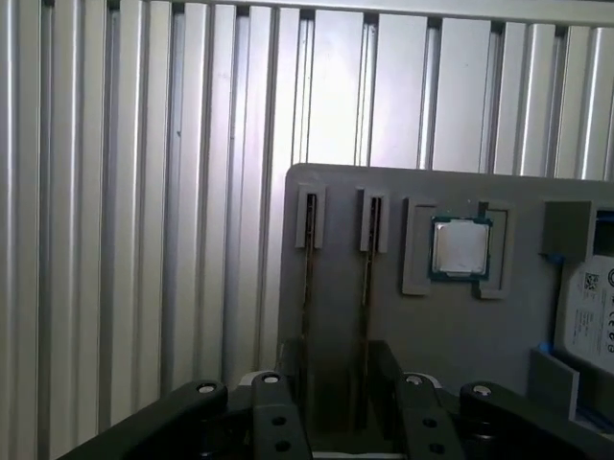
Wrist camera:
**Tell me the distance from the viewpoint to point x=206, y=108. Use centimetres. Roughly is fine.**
Around 24 centimetres.

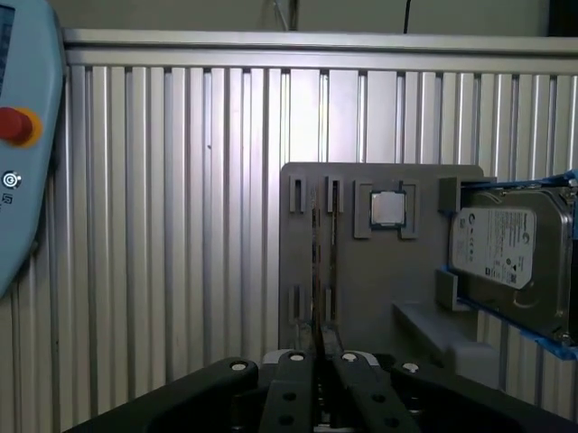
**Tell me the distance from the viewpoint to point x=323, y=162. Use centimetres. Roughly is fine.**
Around 36 centimetres.

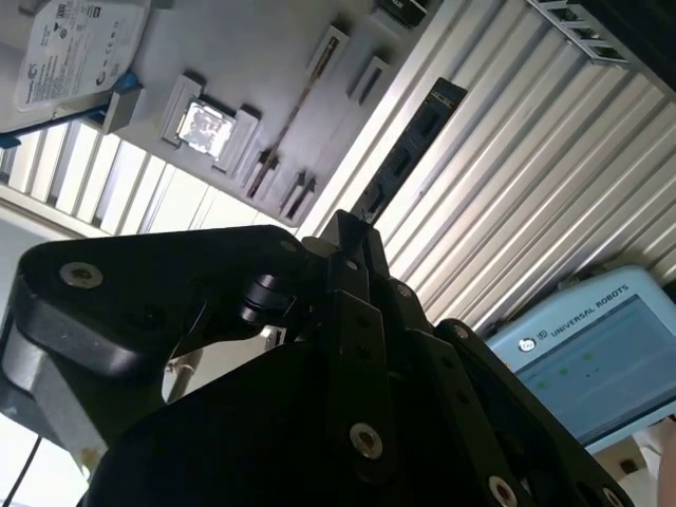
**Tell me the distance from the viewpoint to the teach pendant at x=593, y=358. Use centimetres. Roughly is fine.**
Around 42 centimetres.

